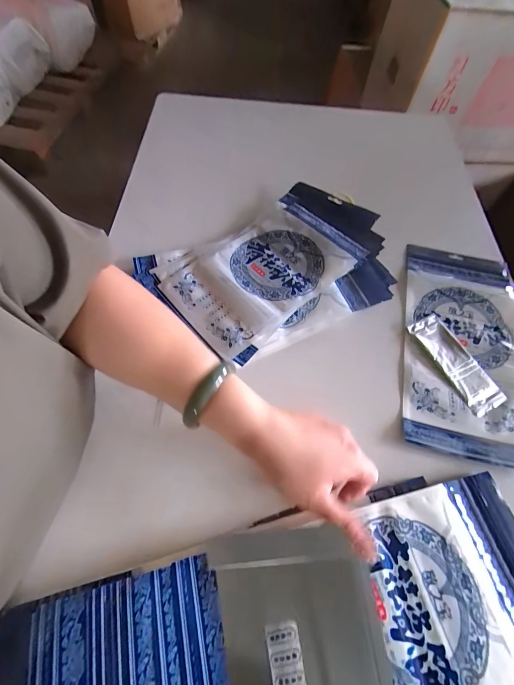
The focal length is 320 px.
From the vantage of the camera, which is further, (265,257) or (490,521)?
(265,257)

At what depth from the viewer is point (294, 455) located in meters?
0.251

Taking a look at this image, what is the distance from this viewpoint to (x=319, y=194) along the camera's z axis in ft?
1.645

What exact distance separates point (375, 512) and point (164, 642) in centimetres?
20.4

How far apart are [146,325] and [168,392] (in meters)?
0.064

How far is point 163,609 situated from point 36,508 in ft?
0.431

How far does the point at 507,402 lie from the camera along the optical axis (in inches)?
14.86

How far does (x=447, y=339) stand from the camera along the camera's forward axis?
41.5cm

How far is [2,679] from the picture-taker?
0.823 feet

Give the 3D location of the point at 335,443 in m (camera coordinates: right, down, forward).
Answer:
(0.068, 0.087, 0.278)

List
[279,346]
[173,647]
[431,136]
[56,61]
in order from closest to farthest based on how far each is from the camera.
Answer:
[173,647] → [279,346] → [431,136] → [56,61]

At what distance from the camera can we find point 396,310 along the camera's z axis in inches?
17.02

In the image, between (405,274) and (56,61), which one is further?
(56,61)

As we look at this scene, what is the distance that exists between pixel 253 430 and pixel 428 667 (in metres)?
0.225

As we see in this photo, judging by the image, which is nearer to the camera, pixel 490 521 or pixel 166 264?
pixel 490 521

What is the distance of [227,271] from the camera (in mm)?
425

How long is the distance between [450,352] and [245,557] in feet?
1.119

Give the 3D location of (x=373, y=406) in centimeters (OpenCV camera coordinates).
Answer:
(13.7, 7.5, 37.6)

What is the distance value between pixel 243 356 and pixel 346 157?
0.640 m

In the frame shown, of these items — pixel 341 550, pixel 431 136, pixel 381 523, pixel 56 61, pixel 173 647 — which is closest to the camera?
pixel 341 550

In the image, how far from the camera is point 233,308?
399 millimetres

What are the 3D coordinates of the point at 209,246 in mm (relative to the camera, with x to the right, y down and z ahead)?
(-69, -140, 465)

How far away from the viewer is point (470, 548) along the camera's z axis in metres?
0.291
